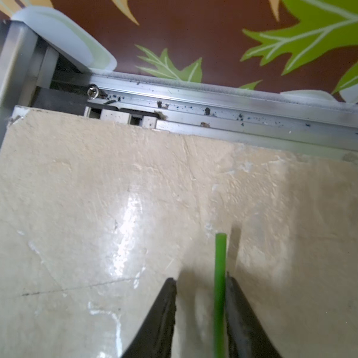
TCP to the tulip stem at <219, 263>, side/vertical/depth components?
Answer: 0.8 centimeters to the right, 1.0 centimeters up, 0.5 centimeters forward.
